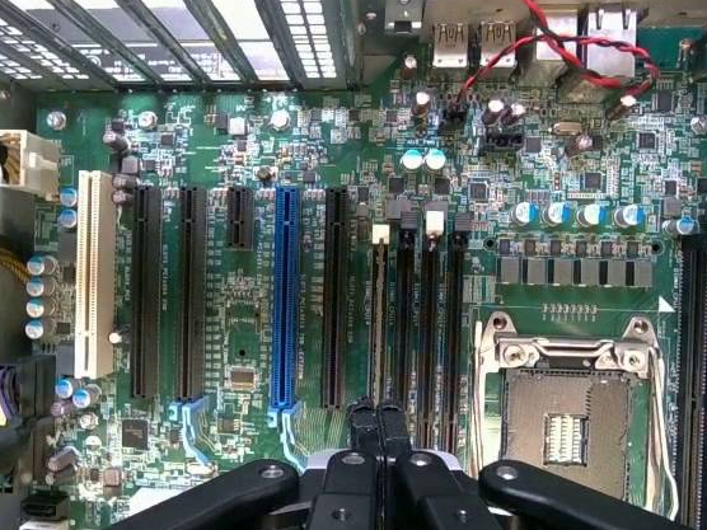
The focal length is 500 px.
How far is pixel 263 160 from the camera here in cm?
21.3

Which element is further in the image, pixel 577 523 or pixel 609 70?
pixel 609 70

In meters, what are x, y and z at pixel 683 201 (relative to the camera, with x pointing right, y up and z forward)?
(0.133, 0.026, 0.205)

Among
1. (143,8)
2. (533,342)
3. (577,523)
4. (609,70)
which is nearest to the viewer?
(577,523)

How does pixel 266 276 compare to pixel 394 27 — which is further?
pixel 266 276

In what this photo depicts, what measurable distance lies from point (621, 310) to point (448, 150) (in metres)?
0.096

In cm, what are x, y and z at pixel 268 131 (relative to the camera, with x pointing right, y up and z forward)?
(-3.6, 5.7, 21.4)

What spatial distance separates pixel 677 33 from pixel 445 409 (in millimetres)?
172

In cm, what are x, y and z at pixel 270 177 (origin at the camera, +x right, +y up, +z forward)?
(-3.5, 3.7, 21.2)

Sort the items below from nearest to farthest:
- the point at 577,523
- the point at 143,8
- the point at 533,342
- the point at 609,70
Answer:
the point at 577,523 < the point at 143,8 < the point at 609,70 < the point at 533,342

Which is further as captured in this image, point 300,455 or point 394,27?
point 300,455

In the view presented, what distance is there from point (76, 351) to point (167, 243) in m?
0.058

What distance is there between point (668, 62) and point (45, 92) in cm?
26.3

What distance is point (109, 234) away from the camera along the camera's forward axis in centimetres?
20.9

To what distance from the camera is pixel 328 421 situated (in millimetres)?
211

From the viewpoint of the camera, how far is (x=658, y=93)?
20.7 cm

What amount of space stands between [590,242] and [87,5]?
19.9 centimetres

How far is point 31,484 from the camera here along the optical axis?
0.214 m

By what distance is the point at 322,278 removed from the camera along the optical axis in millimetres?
211

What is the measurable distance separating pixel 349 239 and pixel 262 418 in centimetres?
8.5

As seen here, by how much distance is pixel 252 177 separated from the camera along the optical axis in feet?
0.700

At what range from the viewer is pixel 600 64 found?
17.9 cm

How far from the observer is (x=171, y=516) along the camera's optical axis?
0.274 feet
